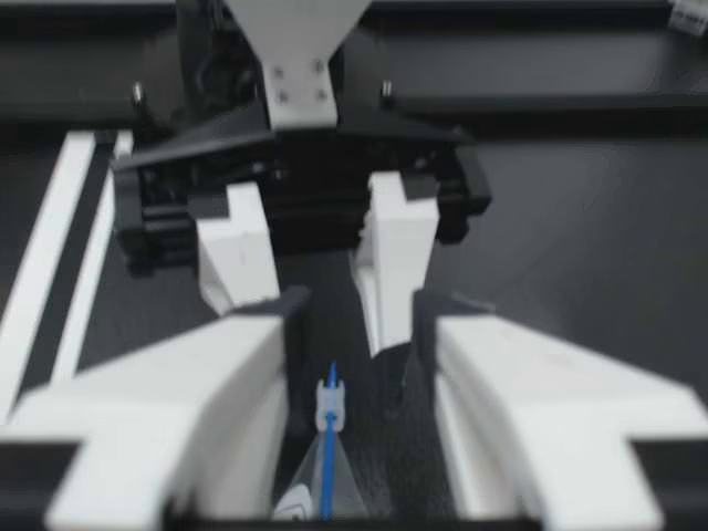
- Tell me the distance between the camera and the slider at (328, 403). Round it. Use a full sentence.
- The picture puts the slider at (328, 403) at a depth of 26 centimetres.
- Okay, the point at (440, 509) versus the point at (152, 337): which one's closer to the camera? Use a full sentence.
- Comparing the point at (440, 509) with the point at (152, 337), the nearer to the camera is the point at (440, 509).
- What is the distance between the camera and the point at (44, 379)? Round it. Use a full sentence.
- Along the camera's viewing axis, the point at (44, 379) is 38 centimetres out.
